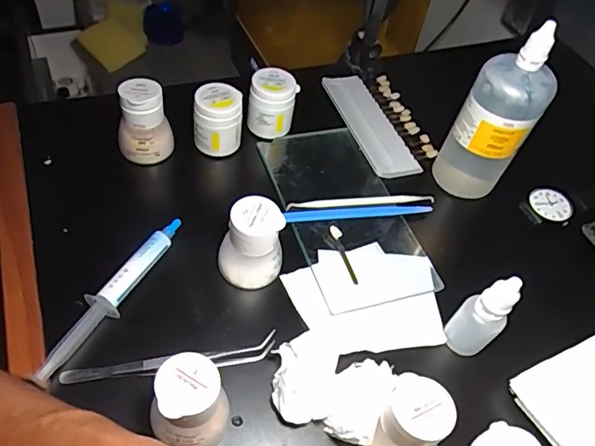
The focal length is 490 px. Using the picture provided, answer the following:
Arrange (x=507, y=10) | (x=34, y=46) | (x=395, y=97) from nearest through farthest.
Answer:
(x=395, y=97), (x=507, y=10), (x=34, y=46)

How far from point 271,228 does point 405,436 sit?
0.521 feet

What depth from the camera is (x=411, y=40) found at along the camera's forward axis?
0.749 m

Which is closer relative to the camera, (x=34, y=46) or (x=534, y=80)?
(x=534, y=80)

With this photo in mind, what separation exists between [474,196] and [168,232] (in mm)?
286

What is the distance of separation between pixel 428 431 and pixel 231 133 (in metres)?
0.296

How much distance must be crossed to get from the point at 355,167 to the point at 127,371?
27.6 centimetres

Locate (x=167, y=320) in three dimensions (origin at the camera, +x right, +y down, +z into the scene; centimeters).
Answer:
(-9.8, 7.4, 36.3)

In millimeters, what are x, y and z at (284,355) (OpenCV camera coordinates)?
(-9, 93, 340)

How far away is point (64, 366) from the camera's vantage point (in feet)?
1.050

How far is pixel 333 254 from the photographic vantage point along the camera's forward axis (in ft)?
1.364

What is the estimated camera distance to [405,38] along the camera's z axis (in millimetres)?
744

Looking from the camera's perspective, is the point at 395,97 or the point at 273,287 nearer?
the point at 273,287

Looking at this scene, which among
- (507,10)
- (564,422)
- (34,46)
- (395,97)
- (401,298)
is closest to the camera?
(564,422)

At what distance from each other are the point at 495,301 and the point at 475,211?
16.1 cm

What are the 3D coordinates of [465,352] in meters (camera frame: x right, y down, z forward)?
(0.126, 0.098, 0.376)

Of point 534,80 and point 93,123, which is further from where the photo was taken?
point 93,123

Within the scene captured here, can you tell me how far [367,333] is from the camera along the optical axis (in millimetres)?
370

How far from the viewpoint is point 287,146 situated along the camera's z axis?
497mm

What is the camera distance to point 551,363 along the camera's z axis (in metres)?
0.359

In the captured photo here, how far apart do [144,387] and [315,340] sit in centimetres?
12.3

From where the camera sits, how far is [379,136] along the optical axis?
51.2 cm

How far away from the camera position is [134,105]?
0.406 m
